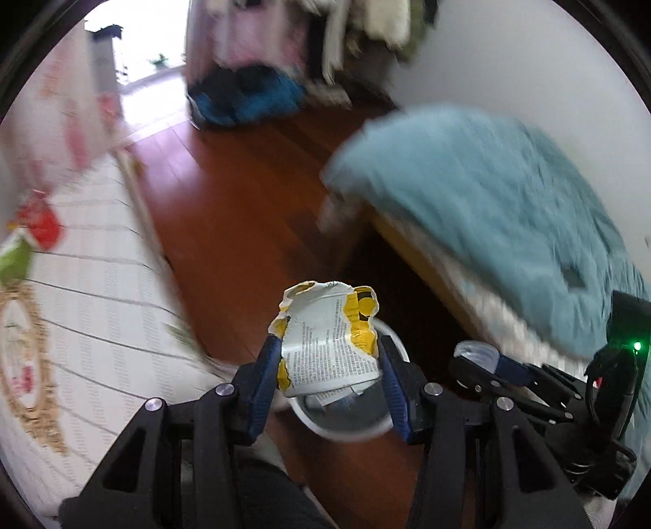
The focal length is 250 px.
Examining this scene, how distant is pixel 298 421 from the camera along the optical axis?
0.600 m

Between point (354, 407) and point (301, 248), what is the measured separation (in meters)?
0.546

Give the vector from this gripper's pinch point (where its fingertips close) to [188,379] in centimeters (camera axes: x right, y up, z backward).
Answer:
(-15.4, -7.8, -9.6)

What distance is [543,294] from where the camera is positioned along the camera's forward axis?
1.045 ft

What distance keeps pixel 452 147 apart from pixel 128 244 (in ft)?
1.897

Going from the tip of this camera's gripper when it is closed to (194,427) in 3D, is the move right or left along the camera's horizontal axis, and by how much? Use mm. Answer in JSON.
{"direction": "left", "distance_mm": 38}

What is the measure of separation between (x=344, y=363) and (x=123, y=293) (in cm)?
30.6

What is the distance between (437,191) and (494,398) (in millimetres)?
317

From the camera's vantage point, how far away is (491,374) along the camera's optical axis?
0.144m

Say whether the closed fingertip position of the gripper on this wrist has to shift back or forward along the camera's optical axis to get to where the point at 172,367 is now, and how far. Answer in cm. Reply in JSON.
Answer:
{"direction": "forward", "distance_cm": 9.6}

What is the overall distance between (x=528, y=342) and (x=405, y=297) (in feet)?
1.751

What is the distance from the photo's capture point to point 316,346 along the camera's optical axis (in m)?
0.120

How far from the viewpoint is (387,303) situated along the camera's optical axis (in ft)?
2.722

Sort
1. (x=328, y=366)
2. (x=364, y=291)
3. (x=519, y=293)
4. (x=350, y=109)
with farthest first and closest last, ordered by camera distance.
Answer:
(x=350, y=109)
(x=519, y=293)
(x=364, y=291)
(x=328, y=366)

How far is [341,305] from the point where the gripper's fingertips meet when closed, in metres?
0.021

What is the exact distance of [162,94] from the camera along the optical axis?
124.3cm

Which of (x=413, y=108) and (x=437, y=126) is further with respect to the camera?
(x=413, y=108)

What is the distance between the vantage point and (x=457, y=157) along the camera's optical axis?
1.268ft

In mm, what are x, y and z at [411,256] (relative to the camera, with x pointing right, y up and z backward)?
(183, 45, -531)

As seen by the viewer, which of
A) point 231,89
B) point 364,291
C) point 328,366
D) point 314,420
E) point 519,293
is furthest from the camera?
point 231,89

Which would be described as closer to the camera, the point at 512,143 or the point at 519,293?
the point at 519,293

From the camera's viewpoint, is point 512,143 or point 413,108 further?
point 413,108

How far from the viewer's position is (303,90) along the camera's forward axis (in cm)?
119.9

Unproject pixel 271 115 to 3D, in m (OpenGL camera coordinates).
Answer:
(-0.318, 0.893, -1.147)

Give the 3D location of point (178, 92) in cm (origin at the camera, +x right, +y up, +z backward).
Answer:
(-116.4, 141.9, -126.5)

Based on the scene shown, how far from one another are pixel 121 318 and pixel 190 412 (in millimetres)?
271

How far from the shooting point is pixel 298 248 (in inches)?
34.03
